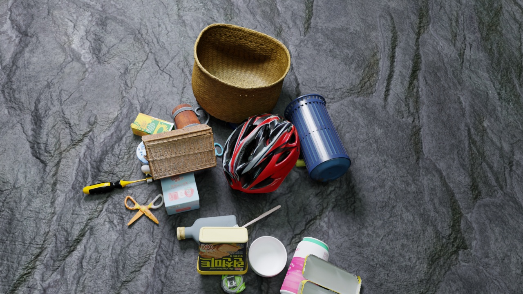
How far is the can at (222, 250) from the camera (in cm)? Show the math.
Endpoints: (198, 250), (247, 250)
True size ≈ 12.7 cm
Size in the image = 247 - 198 = 49 px
Focal length ≈ 370 px
Depth = focal length · true size / size in the image = 370 · 12.7 / 49 = 95.9 cm
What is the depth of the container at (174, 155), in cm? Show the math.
Endpoints: (146, 158), (213, 144)
True size ≈ 19.2 cm
Size in the image = √((213 - 146)² + (158 - 144)²) = 68 px
Depth = focal length · true size / size in the image = 370 · 19.2 / 68 = 104.5 cm
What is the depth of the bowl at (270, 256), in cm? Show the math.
Endpoints: (267, 235), (267, 277)
True size ≈ 11.2 cm
Size in the image = 277 - 235 = 42 px
Depth = focal length · true size / size in the image = 370 · 11.2 / 42 = 98.7 cm
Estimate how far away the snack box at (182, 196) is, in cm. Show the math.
Endpoints: (176, 175), (184, 211)
True size ≈ 10.4 cm
Size in the image = √((184 - 176)² + (211 - 175)²) = 37 px
Depth = focal length · true size / size in the image = 370 · 10.4 / 37 = 104.0 cm
